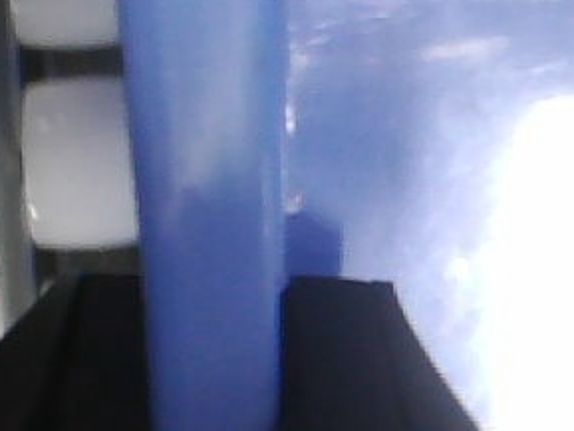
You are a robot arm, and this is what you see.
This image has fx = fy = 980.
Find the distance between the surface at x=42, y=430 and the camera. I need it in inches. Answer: Approximately 3.2 in
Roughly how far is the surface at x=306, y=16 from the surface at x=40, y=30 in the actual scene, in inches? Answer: Approximately 1.6 in
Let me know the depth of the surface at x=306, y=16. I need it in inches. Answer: Approximately 5.5 in
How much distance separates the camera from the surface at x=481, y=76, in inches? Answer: Approximately 5.6 in
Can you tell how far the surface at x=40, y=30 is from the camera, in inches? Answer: Approximately 5.6 in
